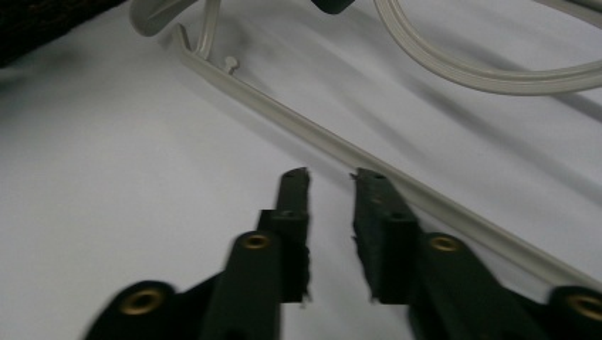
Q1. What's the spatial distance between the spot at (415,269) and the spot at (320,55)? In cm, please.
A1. About 18.2 cm apart.

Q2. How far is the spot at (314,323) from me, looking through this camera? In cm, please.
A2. Estimated at 13.6 cm.

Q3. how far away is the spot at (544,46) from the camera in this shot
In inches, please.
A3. Looks like 7.7 in.

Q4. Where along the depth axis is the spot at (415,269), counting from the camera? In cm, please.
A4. That's 7.0 cm.

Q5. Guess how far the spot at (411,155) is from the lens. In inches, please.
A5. That's 6.7 in.

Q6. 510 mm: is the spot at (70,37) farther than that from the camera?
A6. no

